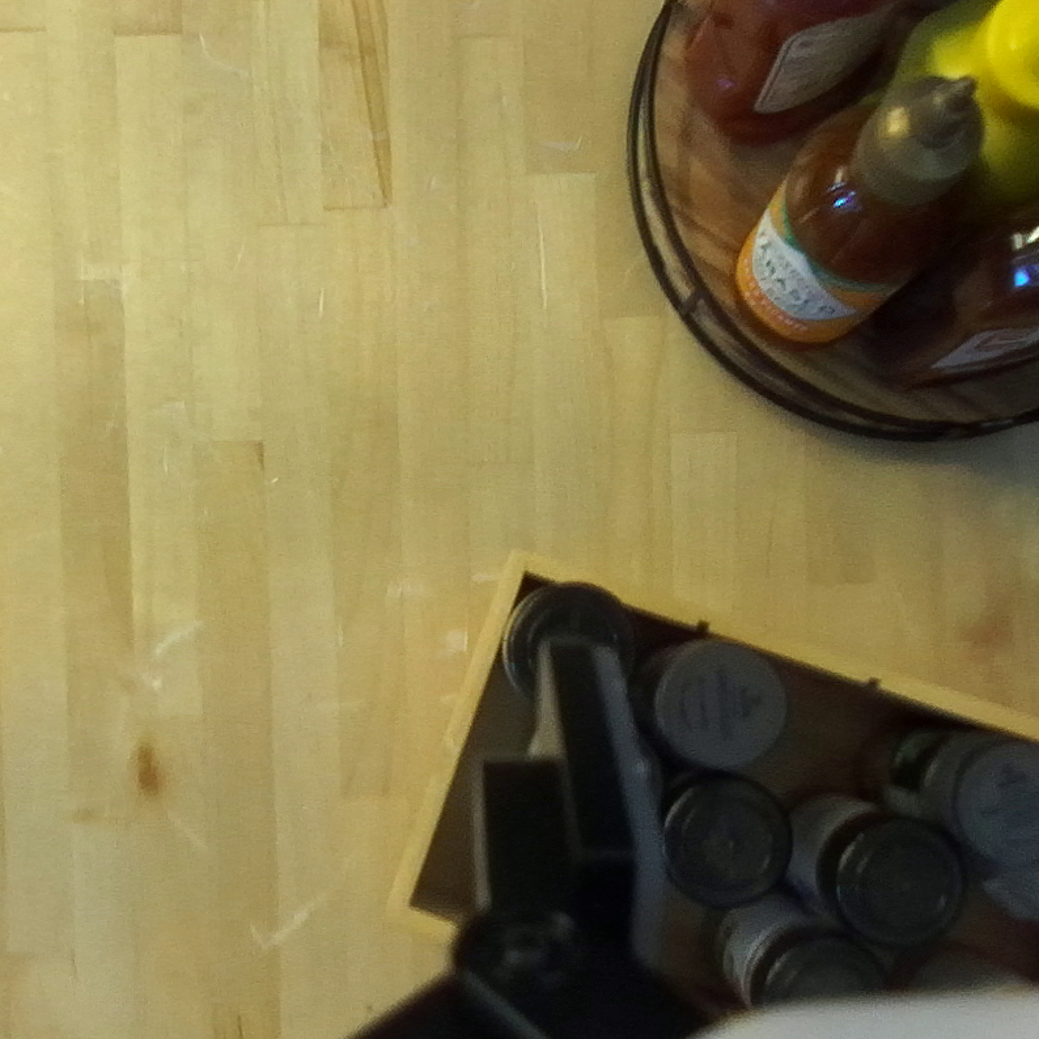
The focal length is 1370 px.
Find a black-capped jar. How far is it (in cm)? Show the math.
Pixel: (876, 876)
Edges: (851, 931), (893, 815)
Size in pixels = √((893 − 851)² + (931 − 815)²) = 123 px
Real size ≈ 4.1 cm
Distance = focal length × real size ÷ size in pixels = 1370 × 4.1 ÷ 123 = 45.7 cm
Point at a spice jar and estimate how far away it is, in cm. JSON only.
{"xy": [797, 959], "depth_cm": 46.1}
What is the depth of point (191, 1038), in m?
0.573
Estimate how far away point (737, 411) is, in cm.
56.9
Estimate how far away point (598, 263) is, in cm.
56.8
